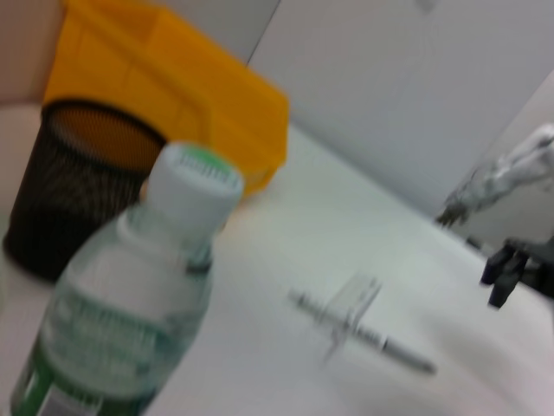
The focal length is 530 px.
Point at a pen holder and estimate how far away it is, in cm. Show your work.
Location: (118, 152)
Edges: (33, 273), (112, 107)
Size in pixels = sqrt((112 - 33)^2 + (273 - 107)^2) = 184 px
Physical size: about 12.1 cm
Distance = focal length * physical size / size in pixels = 530 * 12.1 / 184 = 34.9 cm
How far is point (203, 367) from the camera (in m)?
0.347
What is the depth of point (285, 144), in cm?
54.2
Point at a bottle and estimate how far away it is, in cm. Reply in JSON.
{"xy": [125, 311], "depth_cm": 19.4}
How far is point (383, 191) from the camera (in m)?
0.802
